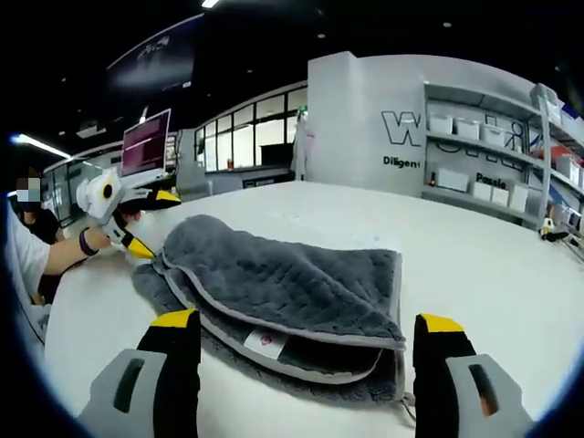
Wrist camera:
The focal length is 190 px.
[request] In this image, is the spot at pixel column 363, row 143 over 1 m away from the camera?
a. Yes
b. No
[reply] a. Yes
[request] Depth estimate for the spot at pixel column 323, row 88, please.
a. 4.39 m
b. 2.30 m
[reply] b. 2.30 m
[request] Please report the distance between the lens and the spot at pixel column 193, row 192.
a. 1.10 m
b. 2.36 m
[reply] b. 2.36 m
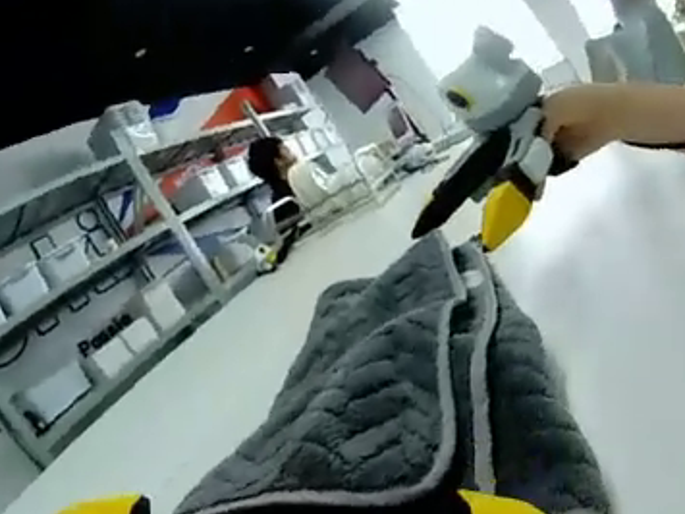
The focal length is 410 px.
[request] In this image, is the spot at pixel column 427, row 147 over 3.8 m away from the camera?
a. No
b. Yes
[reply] a. No
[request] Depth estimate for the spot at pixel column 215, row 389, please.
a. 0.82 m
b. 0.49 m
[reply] b. 0.49 m
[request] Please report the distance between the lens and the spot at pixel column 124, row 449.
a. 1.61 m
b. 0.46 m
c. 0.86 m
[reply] b. 0.46 m
